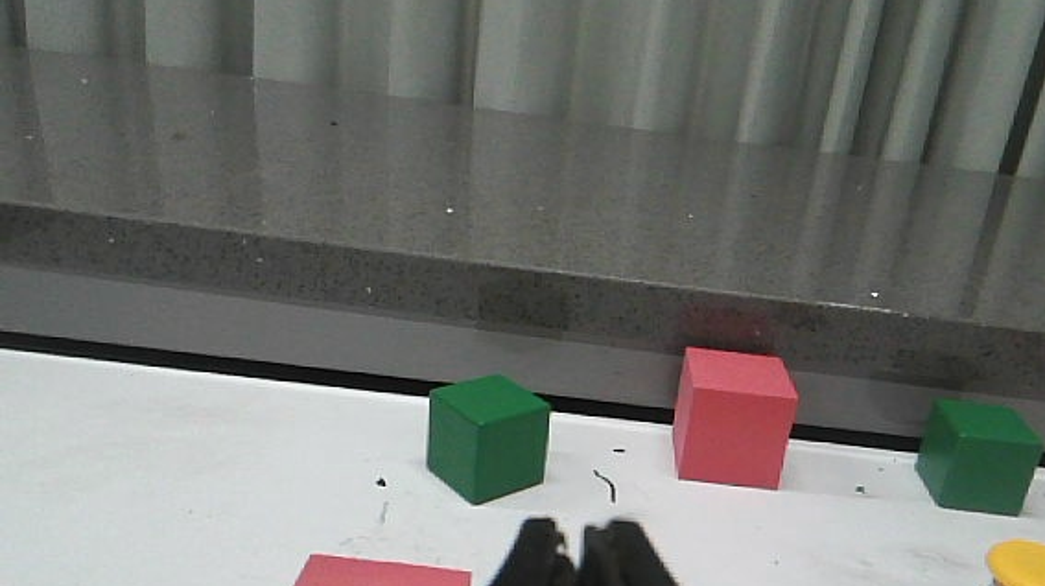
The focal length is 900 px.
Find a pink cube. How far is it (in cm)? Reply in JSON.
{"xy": [739, 400], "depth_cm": 50.4}
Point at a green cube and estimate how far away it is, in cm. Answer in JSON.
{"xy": [489, 424], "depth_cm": 46.1}
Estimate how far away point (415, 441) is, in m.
0.532
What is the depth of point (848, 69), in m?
1.103
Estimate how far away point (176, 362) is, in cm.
59.0
